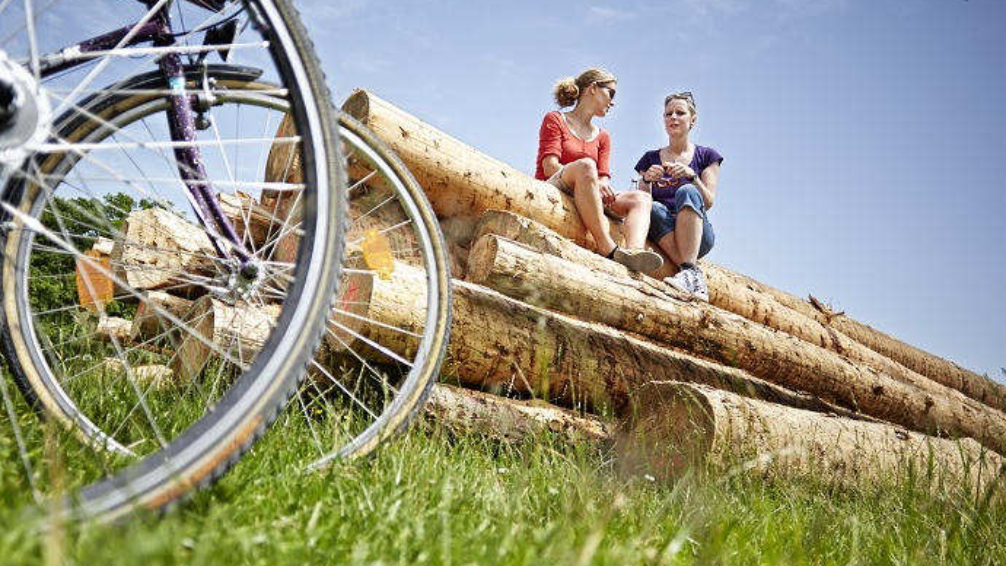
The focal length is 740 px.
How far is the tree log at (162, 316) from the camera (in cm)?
410.5
